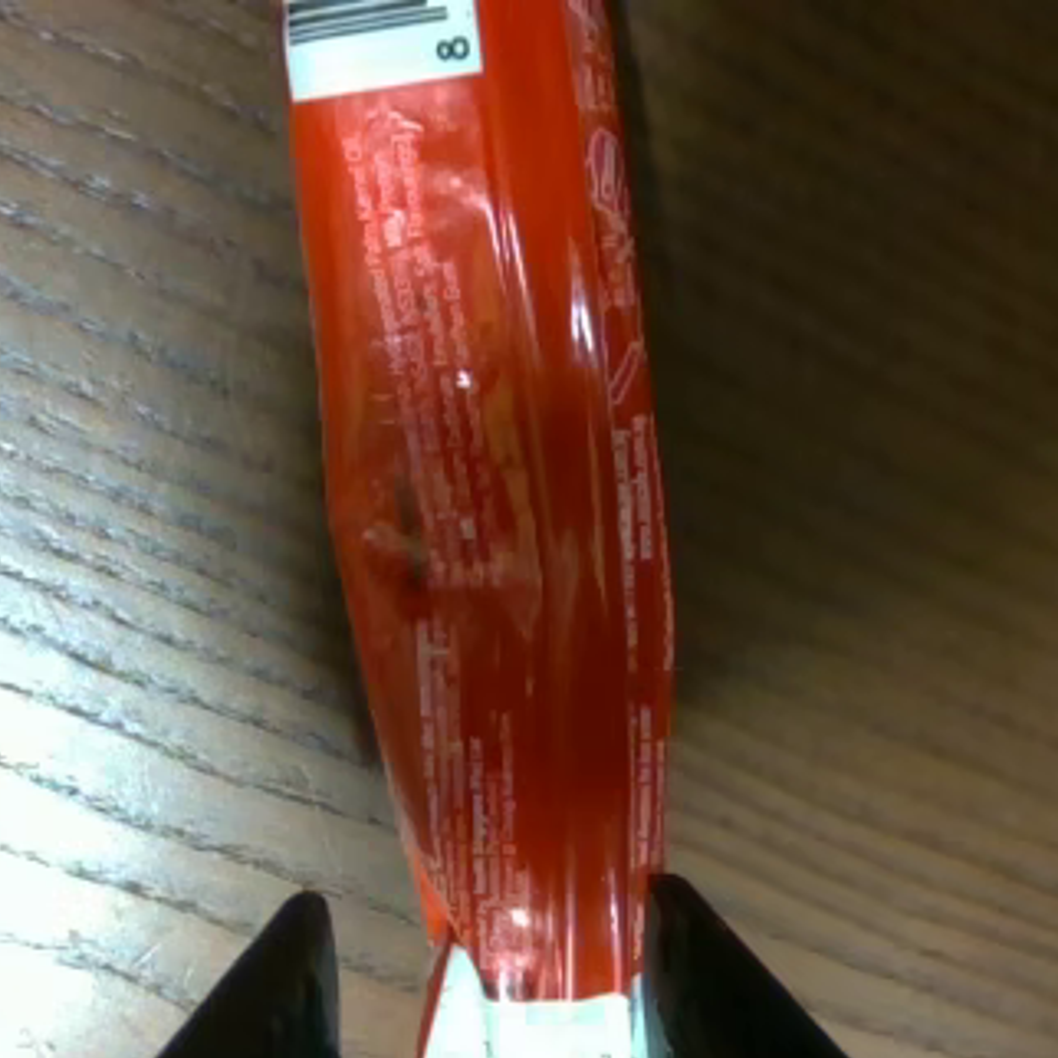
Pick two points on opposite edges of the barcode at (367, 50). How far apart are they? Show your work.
Actual span ≈ 1.4 cm
Edge pixels: (287, 50), (478, 50)
Span in the image = 478 - 287 = 191 px
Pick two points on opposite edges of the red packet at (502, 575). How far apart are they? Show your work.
Actual span ≈ 2.8 cm
Edge pixels: (347, 592), (664, 558)
Span in the image = sqrt((664 - 347)^2 + (592 - 558)^2) = 319 px
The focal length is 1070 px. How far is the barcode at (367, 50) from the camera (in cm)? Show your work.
Depth = focal length * actual span / span in the image = 1070 * 1.4 / 191 = 7.8 cm
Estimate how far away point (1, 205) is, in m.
0.091
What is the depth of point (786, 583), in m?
0.114
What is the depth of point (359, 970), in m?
0.123
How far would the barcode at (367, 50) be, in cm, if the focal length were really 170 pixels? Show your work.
Depth = focal length * actual span / span in the image = 170 * 1.4 / 191 = 1.2 cm
